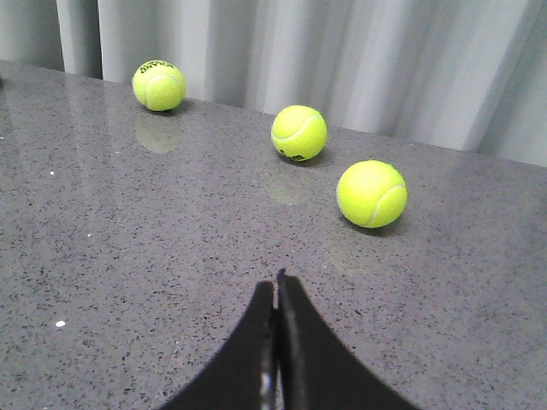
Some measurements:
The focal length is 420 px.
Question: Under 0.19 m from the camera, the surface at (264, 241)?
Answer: no

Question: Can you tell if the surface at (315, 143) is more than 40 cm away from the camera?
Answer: yes

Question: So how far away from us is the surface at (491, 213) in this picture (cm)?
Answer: 48.4 cm

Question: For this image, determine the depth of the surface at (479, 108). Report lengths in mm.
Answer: 597 mm

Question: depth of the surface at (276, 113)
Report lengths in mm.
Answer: 643 mm

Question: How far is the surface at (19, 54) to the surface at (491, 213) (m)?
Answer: 0.718 m

